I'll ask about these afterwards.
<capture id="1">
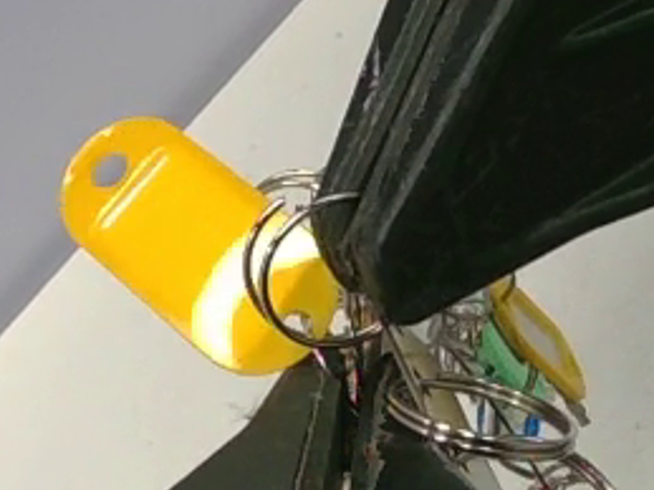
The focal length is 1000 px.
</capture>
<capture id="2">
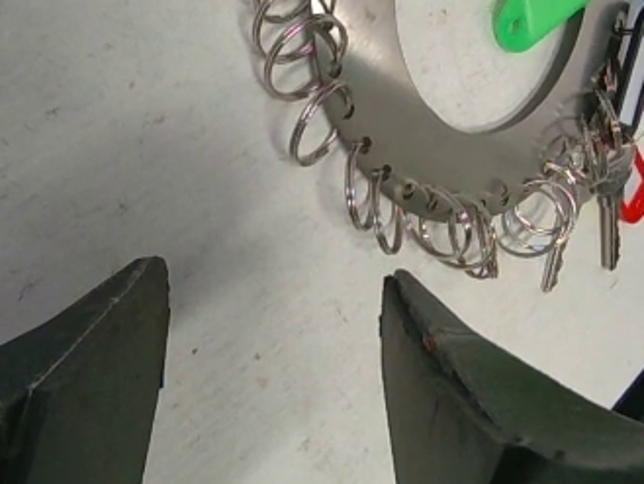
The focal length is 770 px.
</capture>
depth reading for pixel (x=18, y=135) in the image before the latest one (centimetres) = 70.2
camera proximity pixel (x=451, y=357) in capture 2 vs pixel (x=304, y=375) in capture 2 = pixel (x=451, y=357) in capture 2
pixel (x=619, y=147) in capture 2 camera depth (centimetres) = 27.5
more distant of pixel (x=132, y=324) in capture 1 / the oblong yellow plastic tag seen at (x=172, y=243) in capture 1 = pixel (x=132, y=324) in capture 1
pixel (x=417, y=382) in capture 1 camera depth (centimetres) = 13.9
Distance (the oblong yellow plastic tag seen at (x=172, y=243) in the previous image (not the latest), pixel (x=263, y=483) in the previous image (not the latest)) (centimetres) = 5.4
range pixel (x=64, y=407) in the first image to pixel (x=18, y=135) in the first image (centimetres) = 19.3
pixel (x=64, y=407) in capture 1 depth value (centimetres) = 65.1
